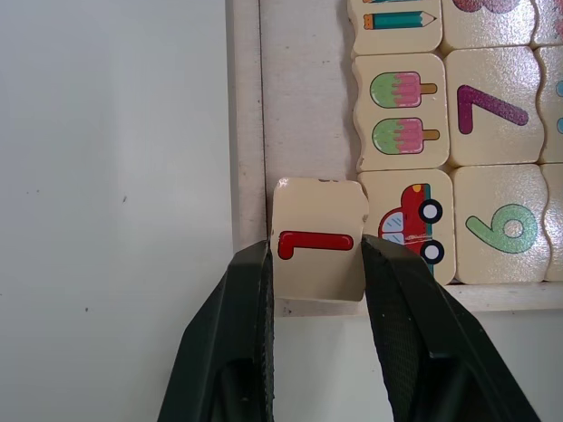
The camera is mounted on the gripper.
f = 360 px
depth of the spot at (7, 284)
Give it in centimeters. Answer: Approximately 11.3 cm.
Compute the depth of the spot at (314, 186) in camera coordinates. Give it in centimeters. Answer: Approximately 10.1 cm.
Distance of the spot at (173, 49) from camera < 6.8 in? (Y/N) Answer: Y.
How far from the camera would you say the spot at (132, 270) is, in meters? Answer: Approximately 0.113 m.
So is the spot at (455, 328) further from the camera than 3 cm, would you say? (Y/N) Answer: Y.
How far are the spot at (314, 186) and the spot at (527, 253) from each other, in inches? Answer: Approximately 2.8 in.
